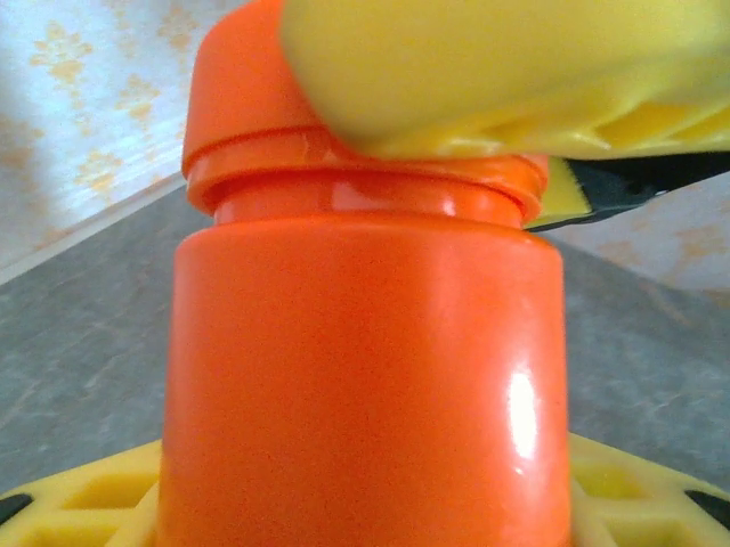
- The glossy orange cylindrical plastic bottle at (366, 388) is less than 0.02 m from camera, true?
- Nope.
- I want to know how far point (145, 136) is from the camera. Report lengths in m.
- 0.536 m.
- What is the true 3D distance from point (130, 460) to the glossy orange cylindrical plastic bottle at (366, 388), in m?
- 0.047 m.
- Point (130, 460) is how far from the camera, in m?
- 0.071 m.
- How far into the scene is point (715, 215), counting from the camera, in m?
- 0.545 m.
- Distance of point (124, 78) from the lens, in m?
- 0.482 m.
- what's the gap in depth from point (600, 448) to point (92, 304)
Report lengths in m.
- 0.340 m.
